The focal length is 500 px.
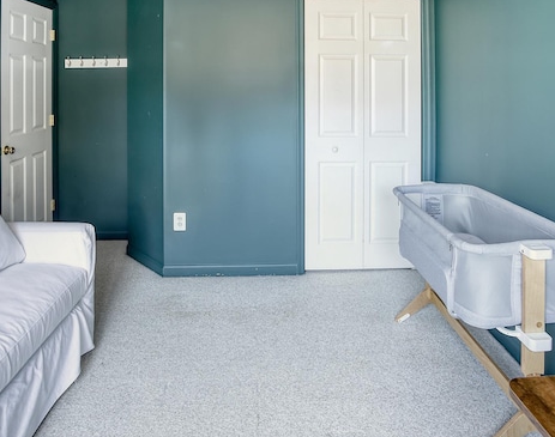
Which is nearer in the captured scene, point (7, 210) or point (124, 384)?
point (124, 384)

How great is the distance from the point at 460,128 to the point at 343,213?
3.35 feet

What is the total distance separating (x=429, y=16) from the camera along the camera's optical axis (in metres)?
3.50

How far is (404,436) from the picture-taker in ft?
6.09

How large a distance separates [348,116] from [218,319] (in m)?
1.72

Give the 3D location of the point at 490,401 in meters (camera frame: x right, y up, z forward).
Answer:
(0.87, -0.74, 2.07)

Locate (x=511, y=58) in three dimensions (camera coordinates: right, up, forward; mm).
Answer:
(1203, 828, 2524)

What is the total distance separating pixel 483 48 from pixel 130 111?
2.59m

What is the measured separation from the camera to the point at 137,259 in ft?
13.1

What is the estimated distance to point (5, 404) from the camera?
1630 millimetres

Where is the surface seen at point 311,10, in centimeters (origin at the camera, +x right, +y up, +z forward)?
(24, 149, 348)

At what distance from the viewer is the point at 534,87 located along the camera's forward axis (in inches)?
91.6

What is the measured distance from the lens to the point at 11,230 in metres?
2.34

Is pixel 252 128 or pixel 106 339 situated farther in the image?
pixel 252 128

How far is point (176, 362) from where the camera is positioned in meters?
2.41

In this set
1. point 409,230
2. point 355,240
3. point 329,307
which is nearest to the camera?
point 409,230

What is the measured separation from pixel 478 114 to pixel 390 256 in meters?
1.29

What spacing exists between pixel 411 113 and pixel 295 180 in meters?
0.99

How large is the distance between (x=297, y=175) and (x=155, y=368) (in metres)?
1.76

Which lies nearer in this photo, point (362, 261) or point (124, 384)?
point (124, 384)

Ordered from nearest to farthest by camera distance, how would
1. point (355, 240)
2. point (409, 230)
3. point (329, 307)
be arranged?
point (409, 230) → point (329, 307) → point (355, 240)

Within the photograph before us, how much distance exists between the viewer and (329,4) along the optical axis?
11.4 feet

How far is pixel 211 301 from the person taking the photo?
10.5 ft
